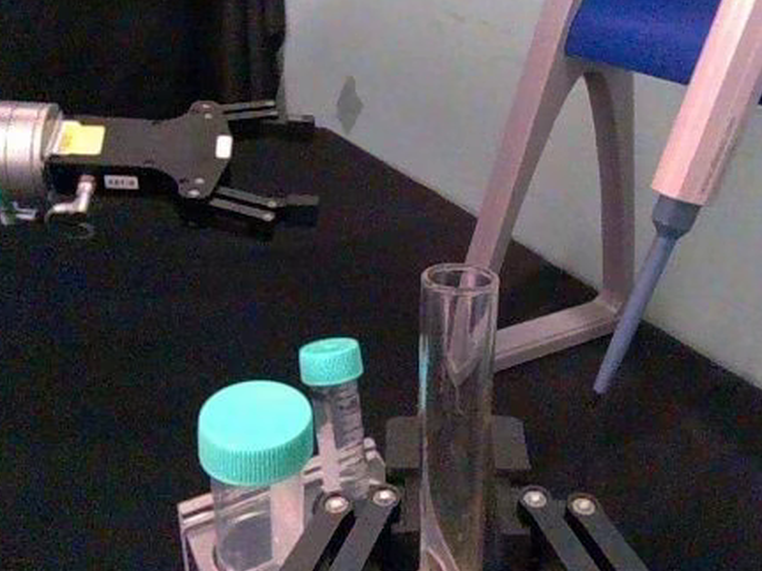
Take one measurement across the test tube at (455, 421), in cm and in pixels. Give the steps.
True size ≈ 1.5 cm
Opposite edges: (420, 420), (491, 422)
Size in the image = √((491 - 420)² + (422 - 420)²) = 71 px
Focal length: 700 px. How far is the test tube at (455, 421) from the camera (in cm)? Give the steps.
Depth = focal length × true size / size in the image = 700 × 1.5 / 71 = 14.8 cm
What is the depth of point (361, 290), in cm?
53.8
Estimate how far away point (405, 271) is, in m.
0.57
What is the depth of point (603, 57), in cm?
35.8
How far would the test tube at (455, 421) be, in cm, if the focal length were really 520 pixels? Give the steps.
Depth = focal length × true size / size in the image = 520 × 1.5 / 71 = 11.0 cm
